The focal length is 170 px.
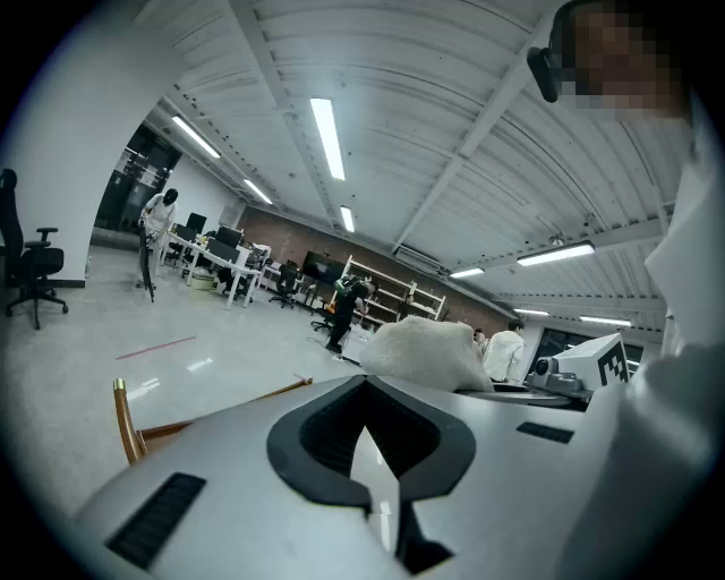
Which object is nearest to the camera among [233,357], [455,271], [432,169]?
[233,357]

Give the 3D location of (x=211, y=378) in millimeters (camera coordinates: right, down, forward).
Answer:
(-1269, 711, 1076)

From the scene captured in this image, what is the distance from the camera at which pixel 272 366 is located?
1.72 m

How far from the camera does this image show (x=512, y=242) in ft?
7.78

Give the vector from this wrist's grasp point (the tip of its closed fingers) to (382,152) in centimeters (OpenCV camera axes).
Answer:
(25.0, -188.3, 171.1)

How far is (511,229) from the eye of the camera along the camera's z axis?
209.0 cm

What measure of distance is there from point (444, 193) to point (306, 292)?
4233 millimetres

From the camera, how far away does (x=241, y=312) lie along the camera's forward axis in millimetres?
2661

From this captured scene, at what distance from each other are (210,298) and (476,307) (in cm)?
666.9

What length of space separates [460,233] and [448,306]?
2417mm

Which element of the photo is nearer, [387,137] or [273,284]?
[387,137]

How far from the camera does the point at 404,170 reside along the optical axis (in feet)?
6.59

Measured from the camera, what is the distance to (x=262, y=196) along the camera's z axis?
151.47 inches

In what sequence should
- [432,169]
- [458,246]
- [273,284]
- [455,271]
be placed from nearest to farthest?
[432,169], [458,246], [455,271], [273,284]

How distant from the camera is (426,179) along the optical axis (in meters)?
2.02

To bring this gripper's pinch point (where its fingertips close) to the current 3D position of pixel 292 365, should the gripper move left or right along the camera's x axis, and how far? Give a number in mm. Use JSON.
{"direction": "left", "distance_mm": 858}

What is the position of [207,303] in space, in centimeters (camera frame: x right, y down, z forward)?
(-254.6, 13.9, 226.5)

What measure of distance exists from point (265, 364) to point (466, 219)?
3.56m

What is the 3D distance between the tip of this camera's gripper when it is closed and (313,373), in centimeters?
215.1

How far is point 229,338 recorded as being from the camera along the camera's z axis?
1776 mm

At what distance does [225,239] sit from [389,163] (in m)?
2.87

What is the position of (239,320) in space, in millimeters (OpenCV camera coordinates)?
(-1926, 401, 2347)

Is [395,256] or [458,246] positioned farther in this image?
[395,256]

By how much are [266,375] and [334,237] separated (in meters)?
4.13

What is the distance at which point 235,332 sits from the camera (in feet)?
6.46

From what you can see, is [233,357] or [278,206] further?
[278,206]

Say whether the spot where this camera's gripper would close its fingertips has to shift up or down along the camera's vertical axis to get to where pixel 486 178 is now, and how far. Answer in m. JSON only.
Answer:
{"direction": "up", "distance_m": 1.433}
